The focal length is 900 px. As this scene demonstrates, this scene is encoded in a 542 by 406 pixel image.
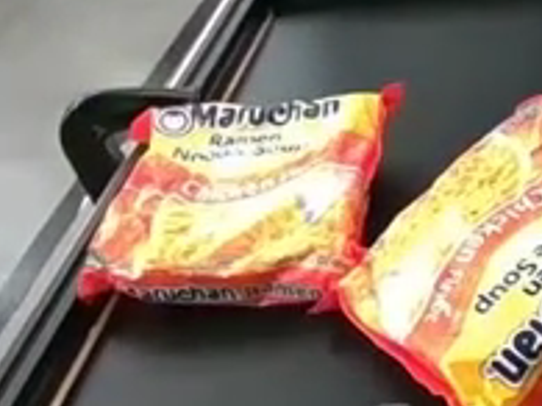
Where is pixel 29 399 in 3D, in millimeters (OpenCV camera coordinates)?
(-101, 84, 403)

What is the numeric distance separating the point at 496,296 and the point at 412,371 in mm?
41

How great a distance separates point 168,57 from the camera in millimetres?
2534

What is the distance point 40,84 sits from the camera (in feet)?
8.666

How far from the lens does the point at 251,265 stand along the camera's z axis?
390 millimetres

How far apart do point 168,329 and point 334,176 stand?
0.337ft

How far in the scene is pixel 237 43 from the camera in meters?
0.587

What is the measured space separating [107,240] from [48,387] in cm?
7.1

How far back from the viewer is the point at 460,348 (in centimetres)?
30.9

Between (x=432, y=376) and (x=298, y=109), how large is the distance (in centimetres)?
17.8

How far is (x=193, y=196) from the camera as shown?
1.408ft

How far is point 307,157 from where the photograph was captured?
42.2 cm

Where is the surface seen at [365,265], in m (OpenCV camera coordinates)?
(0.039, 0.025, 0.365)

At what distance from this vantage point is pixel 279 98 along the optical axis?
0.533 meters

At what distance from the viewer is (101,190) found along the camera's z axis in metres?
0.537

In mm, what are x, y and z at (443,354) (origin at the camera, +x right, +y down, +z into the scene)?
(61, 54, 312)
